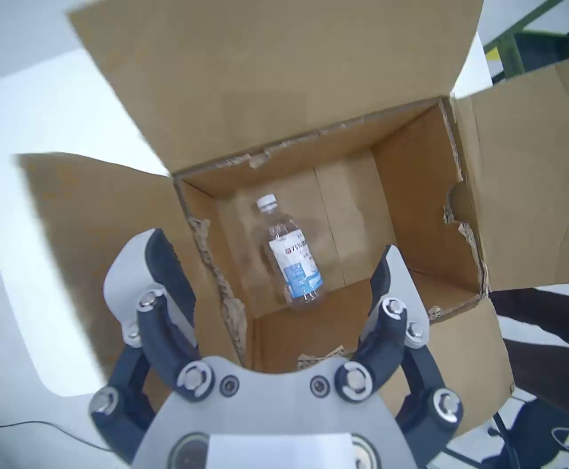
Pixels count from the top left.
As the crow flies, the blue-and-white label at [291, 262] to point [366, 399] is 25.1 cm.
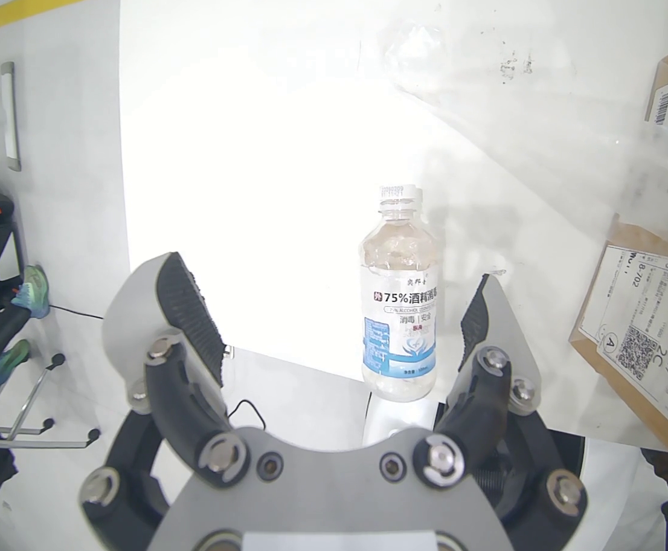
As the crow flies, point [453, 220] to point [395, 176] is 6.5 cm.
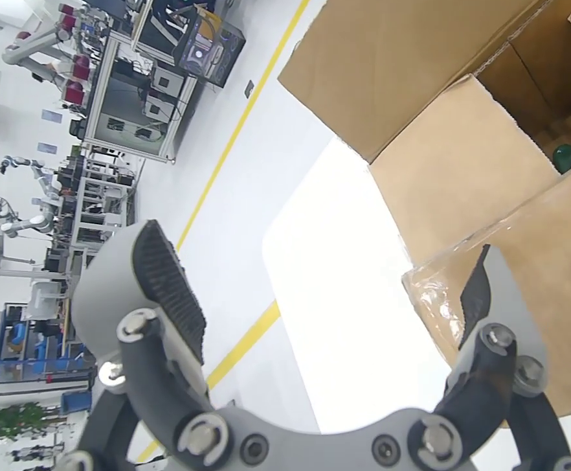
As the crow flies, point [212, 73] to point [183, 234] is 146.7 cm.
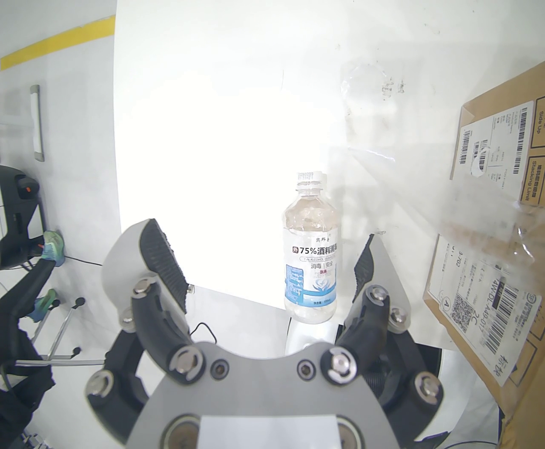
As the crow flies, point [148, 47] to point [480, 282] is 49.3 cm.
